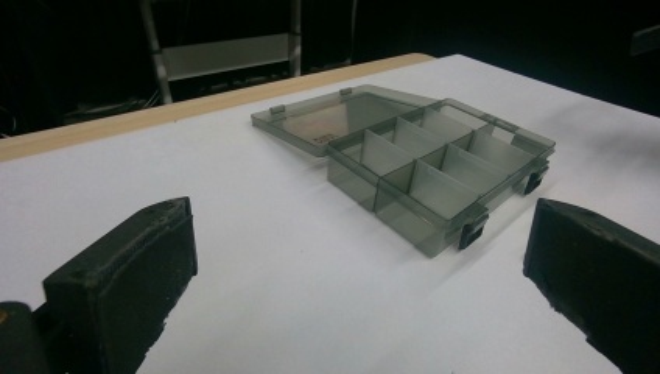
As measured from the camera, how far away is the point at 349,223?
0.286 metres

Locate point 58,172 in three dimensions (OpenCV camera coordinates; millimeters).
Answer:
(-252, -14, 311)

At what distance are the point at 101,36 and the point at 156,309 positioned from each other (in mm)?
1859

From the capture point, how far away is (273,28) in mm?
1933

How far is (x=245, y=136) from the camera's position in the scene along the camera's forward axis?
14.95 inches

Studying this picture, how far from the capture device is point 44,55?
4.443 feet

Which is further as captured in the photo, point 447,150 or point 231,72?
point 231,72

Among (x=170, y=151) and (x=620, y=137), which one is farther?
(x=620, y=137)

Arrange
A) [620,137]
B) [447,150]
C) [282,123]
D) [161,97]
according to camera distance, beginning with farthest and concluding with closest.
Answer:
1. [161,97]
2. [620,137]
3. [282,123]
4. [447,150]

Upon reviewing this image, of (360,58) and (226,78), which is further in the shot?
(226,78)

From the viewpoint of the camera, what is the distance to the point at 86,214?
0.274 metres

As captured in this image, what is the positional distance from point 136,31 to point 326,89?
58.57 inches

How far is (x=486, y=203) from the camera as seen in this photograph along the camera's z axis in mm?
270

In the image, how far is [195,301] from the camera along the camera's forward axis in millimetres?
220

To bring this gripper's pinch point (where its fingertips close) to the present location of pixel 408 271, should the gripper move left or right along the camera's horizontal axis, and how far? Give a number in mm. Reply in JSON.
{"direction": "right", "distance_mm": 49}

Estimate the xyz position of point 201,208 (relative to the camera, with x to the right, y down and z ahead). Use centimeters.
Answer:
(-11.0, 1.8, 28.9)

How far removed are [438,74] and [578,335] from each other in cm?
47.8

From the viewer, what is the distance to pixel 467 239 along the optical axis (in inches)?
10.11

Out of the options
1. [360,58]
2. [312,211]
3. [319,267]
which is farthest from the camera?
[360,58]

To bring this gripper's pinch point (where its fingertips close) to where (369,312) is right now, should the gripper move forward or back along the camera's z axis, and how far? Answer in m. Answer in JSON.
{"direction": "forward", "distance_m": 0.109}

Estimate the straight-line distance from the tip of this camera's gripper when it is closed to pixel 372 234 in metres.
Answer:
0.170

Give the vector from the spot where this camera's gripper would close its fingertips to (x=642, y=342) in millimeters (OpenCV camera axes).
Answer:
(48, 21, -51)

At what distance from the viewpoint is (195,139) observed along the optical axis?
37.2cm

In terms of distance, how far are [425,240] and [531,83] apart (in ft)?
1.634

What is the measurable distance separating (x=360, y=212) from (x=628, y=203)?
27.7 centimetres

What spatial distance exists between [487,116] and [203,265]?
33.6 cm

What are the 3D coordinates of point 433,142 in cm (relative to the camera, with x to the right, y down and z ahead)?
(10.2, -4.4, 33.3)
